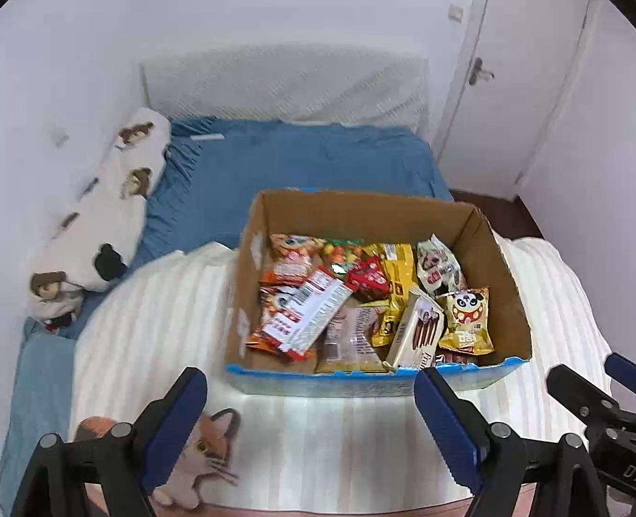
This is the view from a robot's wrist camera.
Which is further into the scene, the open cardboard box at (x=260, y=218) or the white chocolate-stick box at (x=417, y=334)?
Answer:
The open cardboard box
The red-and-white wrapper at (x=307, y=312) is it farther from camera than the surface at (x=407, y=179)?
Answer:
No
Does the blue sheet at (x=307, y=157) sit beyond the 210 centimetres mark from the camera?
Answer:
No
Depth of the yellow panda bag at (x=467, y=320) from the viewer? No need to be exact. Say it as you would aloud.
Answer:
Twenty-eight centimetres
Camera distance of the surface at (x=95, y=193)? No need to be exact. Say it as you would aloud.
Answer:
Seventy-seven centimetres
The long bear-print pillow at (x=109, y=213) vs the small red packet at (x=368, y=277), which is nearer the lens?
Answer:
The small red packet
The surface at (x=222, y=267) further away than the surface at (x=280, y=458)?
Answer:
Yes
